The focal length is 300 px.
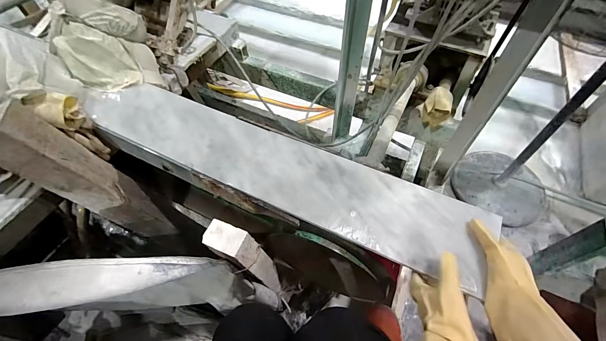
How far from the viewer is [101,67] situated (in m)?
0.712

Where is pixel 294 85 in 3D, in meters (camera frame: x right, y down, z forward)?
(-0.034, -0.343, 1.196)

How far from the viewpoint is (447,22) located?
2.054ft

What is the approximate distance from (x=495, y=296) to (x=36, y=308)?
0.785 meters

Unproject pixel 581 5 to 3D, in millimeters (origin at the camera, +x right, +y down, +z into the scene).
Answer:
(799, -472, 850)

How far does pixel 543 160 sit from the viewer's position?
5.393 feet

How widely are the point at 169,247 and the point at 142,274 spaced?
408 mm

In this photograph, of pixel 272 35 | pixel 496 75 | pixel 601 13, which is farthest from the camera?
pixel 272 35

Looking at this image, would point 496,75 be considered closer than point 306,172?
No

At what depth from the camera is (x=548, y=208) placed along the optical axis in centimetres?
141.3

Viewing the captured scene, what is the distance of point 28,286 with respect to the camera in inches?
21.75

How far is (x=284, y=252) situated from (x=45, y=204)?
0.581 m

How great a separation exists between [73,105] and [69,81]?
0.118 meters

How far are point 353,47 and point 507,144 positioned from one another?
137.6 cm

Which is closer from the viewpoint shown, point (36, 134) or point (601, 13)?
point (36, 134)

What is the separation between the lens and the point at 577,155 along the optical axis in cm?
161.4

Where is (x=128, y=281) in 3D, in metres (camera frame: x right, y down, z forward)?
(-0.332, 0.210, 0.564)

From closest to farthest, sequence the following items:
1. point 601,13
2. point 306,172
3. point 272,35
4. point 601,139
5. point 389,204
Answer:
1. point 389,204
2. point 306,172
3. point 601,13
4. point 601,139
5. point 272,35

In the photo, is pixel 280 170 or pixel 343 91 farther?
pixel 343 91

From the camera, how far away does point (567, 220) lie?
4.553 ft

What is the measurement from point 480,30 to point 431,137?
37.7 cm

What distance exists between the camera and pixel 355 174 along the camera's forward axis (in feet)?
1.808

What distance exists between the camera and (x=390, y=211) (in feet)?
1.657
